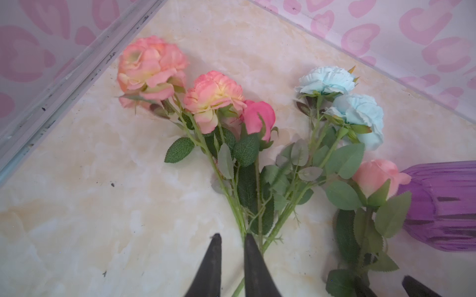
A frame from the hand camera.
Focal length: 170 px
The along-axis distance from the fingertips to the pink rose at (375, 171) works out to 10.8 centimeters.
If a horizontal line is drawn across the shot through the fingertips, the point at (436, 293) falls below it.
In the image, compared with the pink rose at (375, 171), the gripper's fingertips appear lower.
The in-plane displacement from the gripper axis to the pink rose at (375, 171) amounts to 18.1 centimeters to the right and 2.8 centimeters down.
